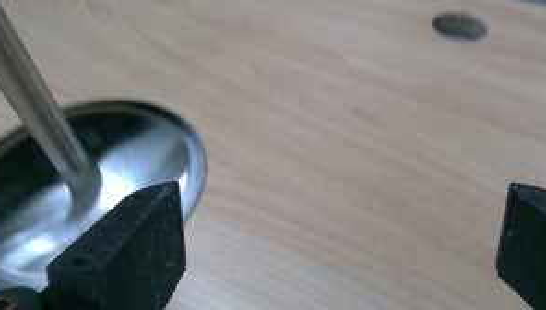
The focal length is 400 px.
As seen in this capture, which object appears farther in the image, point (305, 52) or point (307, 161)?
point (305, 52)

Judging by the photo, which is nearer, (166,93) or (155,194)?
(155,194)

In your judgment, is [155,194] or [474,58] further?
[474,58]

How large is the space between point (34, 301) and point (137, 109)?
0.789 ft

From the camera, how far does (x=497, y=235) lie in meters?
0.21

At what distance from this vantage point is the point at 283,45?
1.140 feet

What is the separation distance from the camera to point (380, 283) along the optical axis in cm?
19.4

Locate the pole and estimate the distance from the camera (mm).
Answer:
(4,67), 190 mm

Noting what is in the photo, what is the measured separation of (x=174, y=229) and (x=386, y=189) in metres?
0.17

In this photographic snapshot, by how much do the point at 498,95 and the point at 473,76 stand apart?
0.086 feet

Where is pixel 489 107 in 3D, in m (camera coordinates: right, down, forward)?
(0.157, -0.034, 0.281)

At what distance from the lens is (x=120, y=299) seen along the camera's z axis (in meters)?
0.07

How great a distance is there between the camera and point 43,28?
383 millimetres

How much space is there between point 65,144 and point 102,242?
18.1 centimetres

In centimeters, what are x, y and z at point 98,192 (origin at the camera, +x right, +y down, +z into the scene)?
(-10.5, 2.3, 25.0)

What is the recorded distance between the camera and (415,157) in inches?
9.87

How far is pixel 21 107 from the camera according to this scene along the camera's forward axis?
20.7cm

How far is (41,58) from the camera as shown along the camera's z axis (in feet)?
1.15
